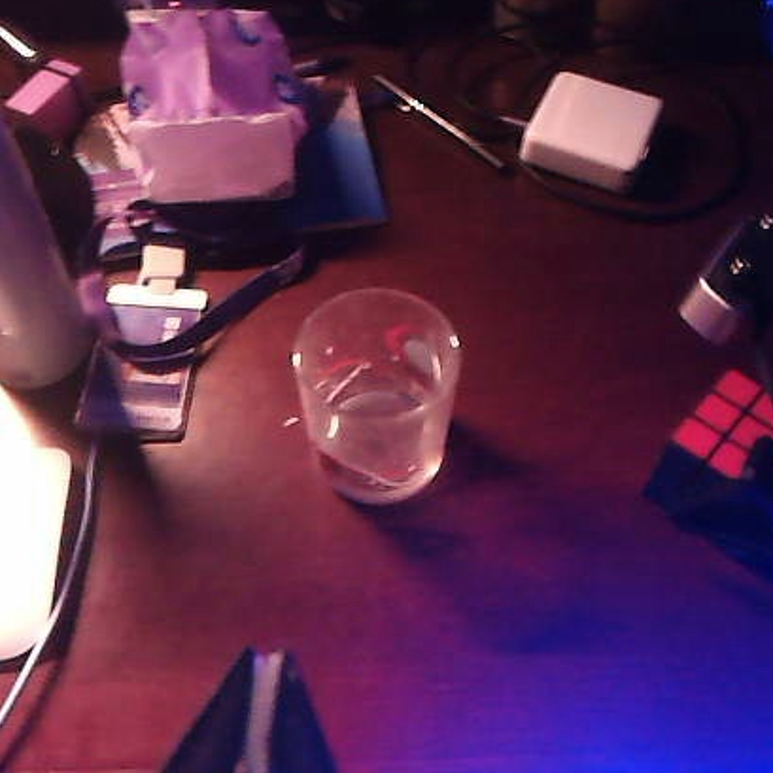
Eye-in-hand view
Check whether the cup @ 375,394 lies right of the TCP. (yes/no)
yes
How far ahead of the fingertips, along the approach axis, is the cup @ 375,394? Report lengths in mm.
The cup @ 375,394: 335 mm.
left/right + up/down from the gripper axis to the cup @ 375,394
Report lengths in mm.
Move the gripper 21 mm right and 188 mm down.
